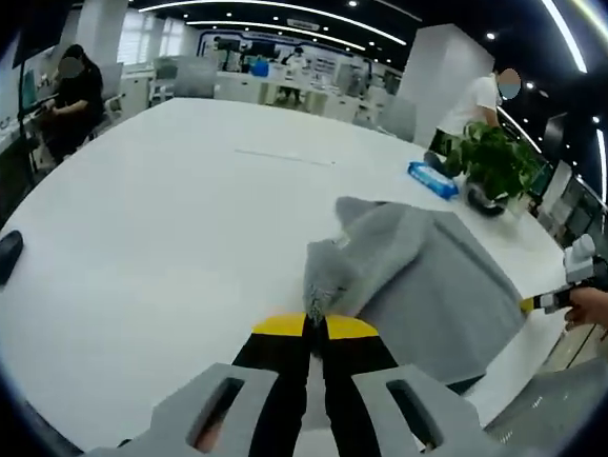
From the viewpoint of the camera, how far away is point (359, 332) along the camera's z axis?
3.61 inches

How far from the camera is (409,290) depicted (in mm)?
251

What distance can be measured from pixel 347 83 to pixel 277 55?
281.7 centimetres

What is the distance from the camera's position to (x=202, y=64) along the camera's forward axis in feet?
5.414

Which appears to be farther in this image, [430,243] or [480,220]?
[480,220]

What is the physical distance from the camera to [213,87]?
5.747 feet

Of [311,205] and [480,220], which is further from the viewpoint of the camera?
[480,220]

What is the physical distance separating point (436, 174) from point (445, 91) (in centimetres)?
276.4

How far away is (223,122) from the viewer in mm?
608

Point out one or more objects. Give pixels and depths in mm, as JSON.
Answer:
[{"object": "pinched towel", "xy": [428, 281], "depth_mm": 268}]

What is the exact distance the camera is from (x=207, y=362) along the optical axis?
0.488ft

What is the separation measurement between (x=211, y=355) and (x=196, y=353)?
0.014 meters

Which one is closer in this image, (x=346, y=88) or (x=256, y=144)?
(x=256, y=144)

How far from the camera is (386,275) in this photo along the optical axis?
0.250 metres

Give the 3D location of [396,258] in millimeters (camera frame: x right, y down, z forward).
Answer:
(121, 41, 277)

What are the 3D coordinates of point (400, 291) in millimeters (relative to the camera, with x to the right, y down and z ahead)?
(116, 77, 247)

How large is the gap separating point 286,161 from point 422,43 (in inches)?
161.41

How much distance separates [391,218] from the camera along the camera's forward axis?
1.146 feet
